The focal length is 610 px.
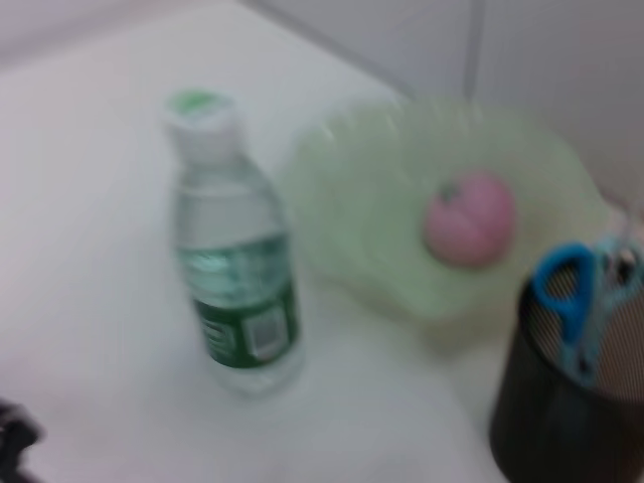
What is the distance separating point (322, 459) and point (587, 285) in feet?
0.55

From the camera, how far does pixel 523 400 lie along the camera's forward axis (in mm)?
285

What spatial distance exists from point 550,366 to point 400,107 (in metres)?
0.28

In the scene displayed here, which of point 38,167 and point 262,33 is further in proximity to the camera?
point 262,33

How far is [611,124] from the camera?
17.55 inches

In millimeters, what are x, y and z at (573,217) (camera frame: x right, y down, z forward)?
(172, -18, 432)

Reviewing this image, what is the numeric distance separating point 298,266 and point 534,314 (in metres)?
0.20

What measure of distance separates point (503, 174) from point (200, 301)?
26.4 centimetres

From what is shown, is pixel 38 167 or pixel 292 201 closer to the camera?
pixel 292 201

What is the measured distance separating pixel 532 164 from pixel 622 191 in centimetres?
7.4

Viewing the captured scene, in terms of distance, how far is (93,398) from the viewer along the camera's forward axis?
1.213 ft

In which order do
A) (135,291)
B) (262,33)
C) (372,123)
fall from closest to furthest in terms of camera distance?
(135,291), (372,123), (262,33)

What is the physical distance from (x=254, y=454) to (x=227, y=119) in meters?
0.19

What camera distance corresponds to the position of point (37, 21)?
2.207 feet

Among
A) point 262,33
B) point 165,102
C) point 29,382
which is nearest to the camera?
point 29,382

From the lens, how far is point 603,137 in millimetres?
456

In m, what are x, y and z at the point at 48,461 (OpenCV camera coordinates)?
(-0.156, 0.122, 0.342)

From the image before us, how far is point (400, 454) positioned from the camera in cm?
33.8

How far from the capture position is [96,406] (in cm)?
36.6

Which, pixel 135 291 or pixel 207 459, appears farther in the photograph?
pixel 135 291

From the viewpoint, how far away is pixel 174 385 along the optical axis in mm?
374

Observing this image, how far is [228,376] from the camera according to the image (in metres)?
0.35

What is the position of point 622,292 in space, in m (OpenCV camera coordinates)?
(0.136, 0.023, 0.285)
